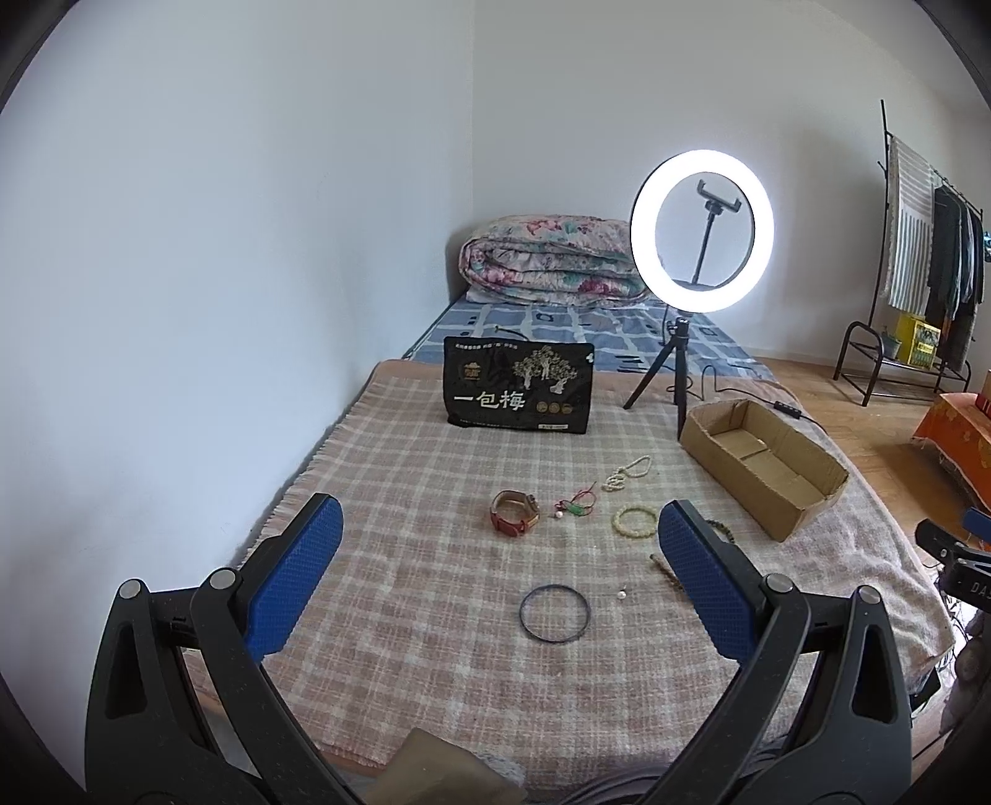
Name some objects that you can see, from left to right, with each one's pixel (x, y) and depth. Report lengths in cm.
1. black snack bag: [491, 382], 61.1 cm
2. red watch: [528, 504], 45.1 cm
3. red string bracelet: [572, 506], 46.9 cm
4. floral quilt: [581, 262], 131.2 cm
5. ring light: [650, 199], 44.6 cm
6. cardboard box: [781, 477], 47.2 cm

